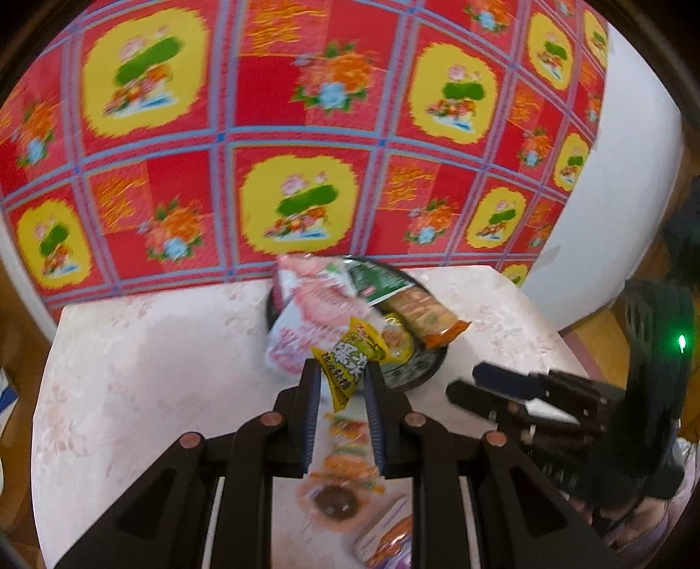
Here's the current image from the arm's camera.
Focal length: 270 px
[request] the spot at <509, 229> or the spot at <216, 443> nearer to camera
[reply] The spot at <216, 443>.
[request] Tell which is farther away: the spot at <361, 284> or the spot at <226, 102>.
[reply] The spot at <361, 284>.
[request] I'd like to know which is nearer the camera: the spot at <374, 125> or the spot at <362, 183>.
[reply] The spot at <374, 125>.
[request] What depth does the camera see the spot at <519, 149> at?
[reply] 10.1 inches.
